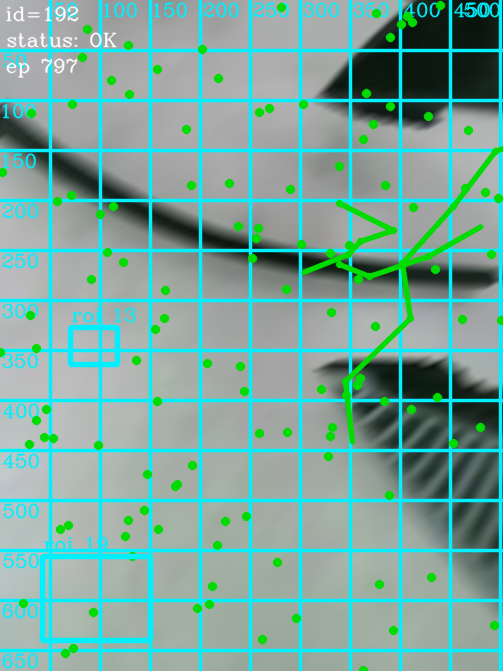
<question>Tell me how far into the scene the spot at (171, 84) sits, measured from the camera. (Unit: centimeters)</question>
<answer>roughly 12 cm</answer>
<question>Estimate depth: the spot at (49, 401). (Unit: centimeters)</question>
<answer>roughly 12 cm</answer>
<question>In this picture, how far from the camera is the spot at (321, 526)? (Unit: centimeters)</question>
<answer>roughly 14 cm</answer>
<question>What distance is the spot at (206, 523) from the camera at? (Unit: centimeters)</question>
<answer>roughly 13 cm</answer>
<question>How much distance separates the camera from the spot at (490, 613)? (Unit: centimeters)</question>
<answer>roughly 15 cm</answer>
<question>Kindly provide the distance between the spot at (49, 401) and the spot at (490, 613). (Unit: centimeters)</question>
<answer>roughly 9 cm</answer>
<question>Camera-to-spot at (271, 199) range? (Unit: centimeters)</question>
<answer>roughly 13 cm</answer>
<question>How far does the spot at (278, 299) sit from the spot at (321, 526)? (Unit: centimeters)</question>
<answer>roughly 4 cm</answer>
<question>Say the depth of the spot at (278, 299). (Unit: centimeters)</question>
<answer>roughly 13 cm</answer>
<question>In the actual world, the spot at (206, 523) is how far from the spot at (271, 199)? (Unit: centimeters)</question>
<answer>roughly 6 cm</answer>
